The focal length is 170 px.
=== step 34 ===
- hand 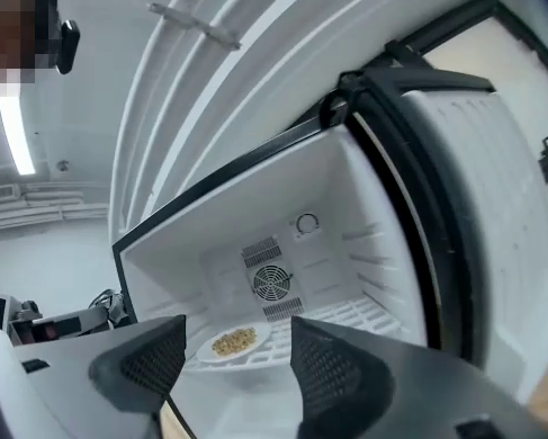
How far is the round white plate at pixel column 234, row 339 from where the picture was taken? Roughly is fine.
~273 mm
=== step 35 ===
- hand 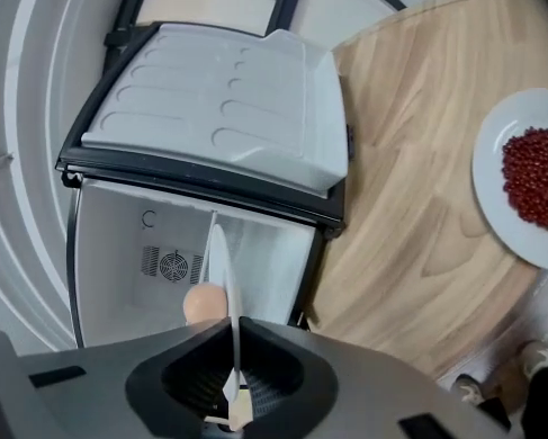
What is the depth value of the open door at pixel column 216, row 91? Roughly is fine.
~233 mm
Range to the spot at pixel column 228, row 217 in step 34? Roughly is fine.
~270 mm
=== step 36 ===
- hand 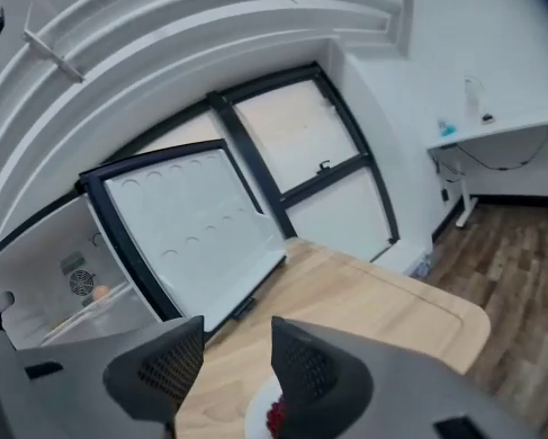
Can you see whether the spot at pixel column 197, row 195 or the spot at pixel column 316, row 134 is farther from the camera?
the spot at pixel column 316, row 134
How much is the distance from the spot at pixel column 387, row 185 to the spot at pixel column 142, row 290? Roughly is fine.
~1622 mm
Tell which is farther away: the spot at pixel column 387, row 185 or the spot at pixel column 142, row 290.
the spot at pixel column 387, row 185
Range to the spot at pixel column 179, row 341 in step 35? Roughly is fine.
~59 mm
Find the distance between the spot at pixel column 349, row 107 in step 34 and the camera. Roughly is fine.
~154 mm
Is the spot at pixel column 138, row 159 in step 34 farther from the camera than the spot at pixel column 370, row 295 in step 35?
yes
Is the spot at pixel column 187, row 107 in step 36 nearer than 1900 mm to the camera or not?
yes
